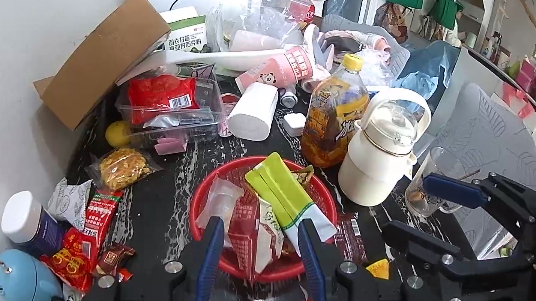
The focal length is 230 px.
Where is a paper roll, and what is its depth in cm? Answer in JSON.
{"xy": [250, 119], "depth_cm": 41.1}
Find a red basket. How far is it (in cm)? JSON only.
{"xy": [285, 271], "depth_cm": 21.8}
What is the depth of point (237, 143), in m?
0.44
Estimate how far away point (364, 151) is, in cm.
29.1
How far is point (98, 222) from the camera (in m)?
0.28
